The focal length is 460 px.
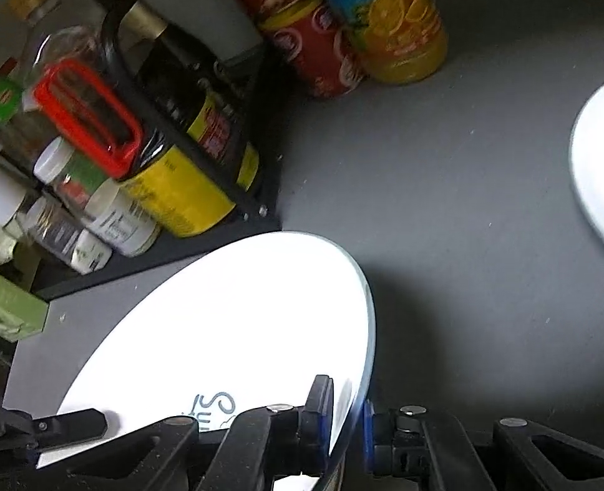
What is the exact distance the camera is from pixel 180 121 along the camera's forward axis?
0.301m

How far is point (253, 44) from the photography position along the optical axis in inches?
17.87

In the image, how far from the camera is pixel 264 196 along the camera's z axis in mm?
368

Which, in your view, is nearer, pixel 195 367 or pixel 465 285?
pixel 195 367

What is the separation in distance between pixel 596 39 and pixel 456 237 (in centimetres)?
21.7

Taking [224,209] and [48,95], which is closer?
[48,95]

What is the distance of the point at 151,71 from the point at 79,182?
139 millimetres

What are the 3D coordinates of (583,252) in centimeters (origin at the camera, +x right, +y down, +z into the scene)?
(15.9, 0.2, 22.7)

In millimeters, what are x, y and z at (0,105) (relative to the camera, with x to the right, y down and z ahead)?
(-279, -130, 344)

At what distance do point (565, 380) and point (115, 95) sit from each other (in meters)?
0.326

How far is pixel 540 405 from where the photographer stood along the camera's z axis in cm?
20.1

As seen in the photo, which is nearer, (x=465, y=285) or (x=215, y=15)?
(x=465, y=285)

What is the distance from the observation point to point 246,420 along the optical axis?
8.9 centimetres

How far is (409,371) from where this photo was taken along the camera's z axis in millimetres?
249

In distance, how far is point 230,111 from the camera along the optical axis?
1.188 ft

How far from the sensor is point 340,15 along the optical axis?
33.1 centimetres

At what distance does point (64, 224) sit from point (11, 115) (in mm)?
122

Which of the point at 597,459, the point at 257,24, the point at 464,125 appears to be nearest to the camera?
the point at 597,459

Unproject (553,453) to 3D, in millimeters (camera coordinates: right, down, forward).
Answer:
(45, 38, 69)

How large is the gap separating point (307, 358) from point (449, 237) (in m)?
0.144

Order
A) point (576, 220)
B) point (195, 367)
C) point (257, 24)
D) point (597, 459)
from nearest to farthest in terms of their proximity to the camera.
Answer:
point (597, 459) → point (195, 367) → point (576, 220) → point (257, 24)

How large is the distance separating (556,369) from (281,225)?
22.8 cm

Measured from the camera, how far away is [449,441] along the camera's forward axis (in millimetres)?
77
